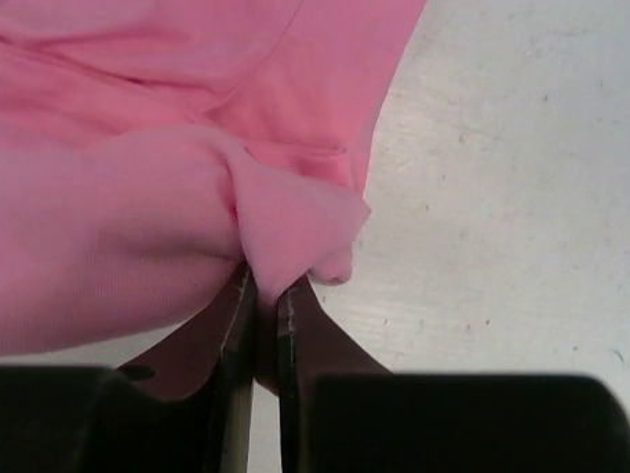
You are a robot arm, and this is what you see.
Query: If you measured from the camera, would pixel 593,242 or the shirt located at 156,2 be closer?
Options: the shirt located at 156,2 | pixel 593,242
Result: the shirt located at 156,2
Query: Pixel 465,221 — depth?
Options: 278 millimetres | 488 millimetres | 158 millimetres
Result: 278 millimetres
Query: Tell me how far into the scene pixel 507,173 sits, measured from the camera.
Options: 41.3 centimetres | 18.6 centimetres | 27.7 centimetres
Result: 27.7 centimetres
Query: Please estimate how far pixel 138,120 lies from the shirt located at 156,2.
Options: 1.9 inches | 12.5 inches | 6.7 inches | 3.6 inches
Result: 1.9 inches
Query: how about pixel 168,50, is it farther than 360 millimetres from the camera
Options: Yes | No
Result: No
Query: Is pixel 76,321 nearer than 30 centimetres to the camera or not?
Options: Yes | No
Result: Yes
